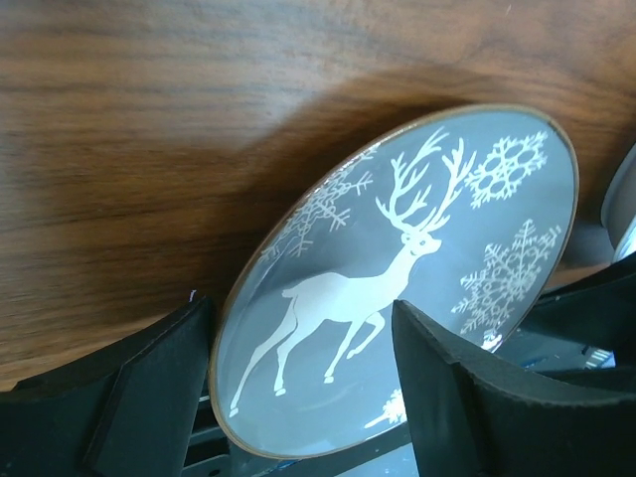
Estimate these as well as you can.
How far does the camera sit from the spot at pixel 604,77? A rough figure will do.
Answer:
It's about 20 centimeters away.
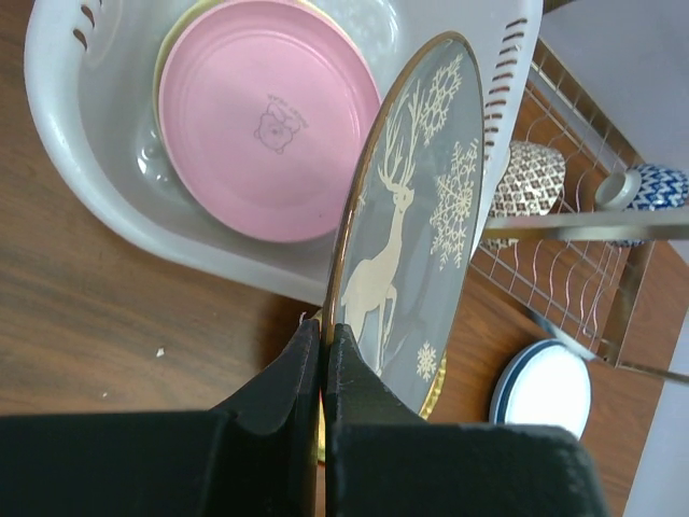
How far does the camera sit from the spot at pixel 145,346? A rough figure will do.
Answer:
It's about 35 centimeters away.
